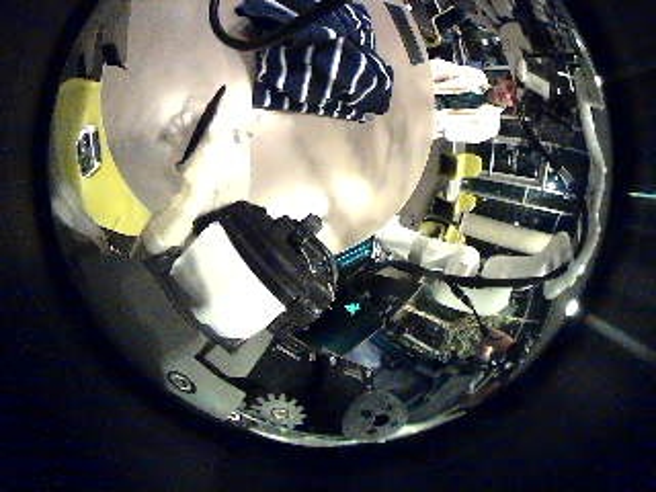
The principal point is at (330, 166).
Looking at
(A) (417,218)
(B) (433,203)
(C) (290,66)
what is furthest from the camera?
(B) (433,203)

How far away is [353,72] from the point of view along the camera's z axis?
0.15 metres

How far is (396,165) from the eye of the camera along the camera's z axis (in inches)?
15.12

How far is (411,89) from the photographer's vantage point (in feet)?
1.31

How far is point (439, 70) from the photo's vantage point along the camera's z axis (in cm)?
69.9

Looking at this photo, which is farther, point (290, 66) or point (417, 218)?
point (417, 218)

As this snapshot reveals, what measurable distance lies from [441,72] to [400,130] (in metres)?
0.74

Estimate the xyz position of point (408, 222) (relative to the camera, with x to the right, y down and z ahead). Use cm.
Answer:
(121.0, 87.0, 215.2)

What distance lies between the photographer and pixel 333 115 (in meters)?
0.24

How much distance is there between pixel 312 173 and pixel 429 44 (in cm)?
254.4

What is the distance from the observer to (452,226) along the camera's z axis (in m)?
2.57

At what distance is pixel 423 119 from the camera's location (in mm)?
462

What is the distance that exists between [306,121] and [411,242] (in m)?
0.44

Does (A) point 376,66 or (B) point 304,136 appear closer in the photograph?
(A) point 376,66

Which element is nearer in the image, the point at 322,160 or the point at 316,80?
the point at 316,80

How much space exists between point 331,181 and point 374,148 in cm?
12.5

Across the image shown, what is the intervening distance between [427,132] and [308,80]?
496 mm

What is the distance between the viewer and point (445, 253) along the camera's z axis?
31.7 cm

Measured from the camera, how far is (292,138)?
217mm

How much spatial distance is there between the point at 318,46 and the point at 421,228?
3.08 m

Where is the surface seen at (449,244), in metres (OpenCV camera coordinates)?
(0.336, 0.222, 0.334)

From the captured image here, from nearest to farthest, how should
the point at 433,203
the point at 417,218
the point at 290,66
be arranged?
1. the point at 290,66
2. the point at 417,218
3. the point at 433,203

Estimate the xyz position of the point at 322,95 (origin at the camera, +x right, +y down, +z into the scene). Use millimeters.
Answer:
(-9, -85, 177)
